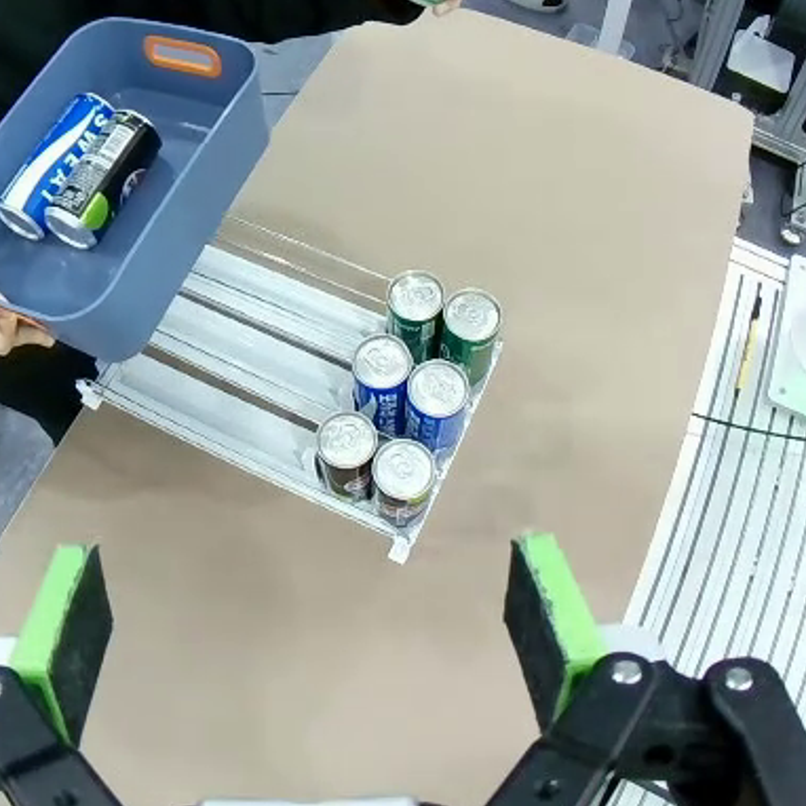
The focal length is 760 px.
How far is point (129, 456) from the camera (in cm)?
76.7
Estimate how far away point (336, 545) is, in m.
0.707
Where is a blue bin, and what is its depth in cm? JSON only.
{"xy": [102, 300], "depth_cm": 51.9}
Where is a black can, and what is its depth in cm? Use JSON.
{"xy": [110, 169], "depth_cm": 59.6}
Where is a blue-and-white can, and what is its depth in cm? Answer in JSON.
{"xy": [22, 205], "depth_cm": 58.6}
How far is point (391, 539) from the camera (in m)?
0.702
